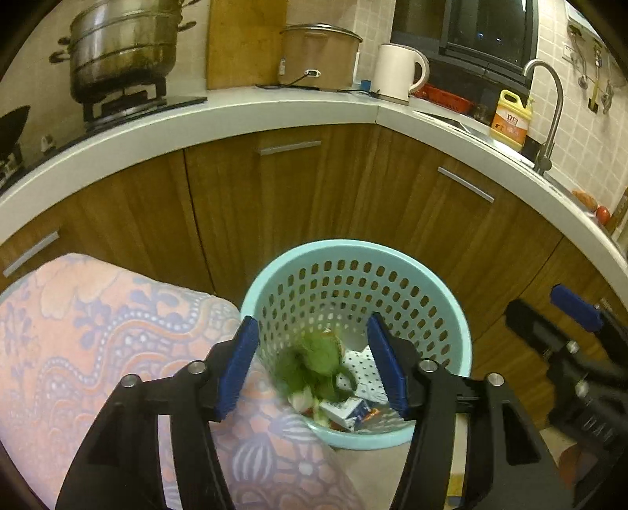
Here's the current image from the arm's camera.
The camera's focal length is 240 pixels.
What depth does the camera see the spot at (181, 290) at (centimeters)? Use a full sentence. The range from the camera to the spot at (181, 290) is 19.5 cm.
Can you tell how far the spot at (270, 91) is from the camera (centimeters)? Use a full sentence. Looking through the camera, the spot at (270, 91) is about 47.6 cm away.
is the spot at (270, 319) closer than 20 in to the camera yes
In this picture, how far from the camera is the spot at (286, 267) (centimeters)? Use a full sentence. The z-distance from the camera to the spot at (286, 267) is 30.2 cm.
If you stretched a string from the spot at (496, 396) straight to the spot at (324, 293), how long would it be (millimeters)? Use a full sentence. The real-world distance between the spot at (496, 396) and the spot at (324, 293) is approximately 335 mm.
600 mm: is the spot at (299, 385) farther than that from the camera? no
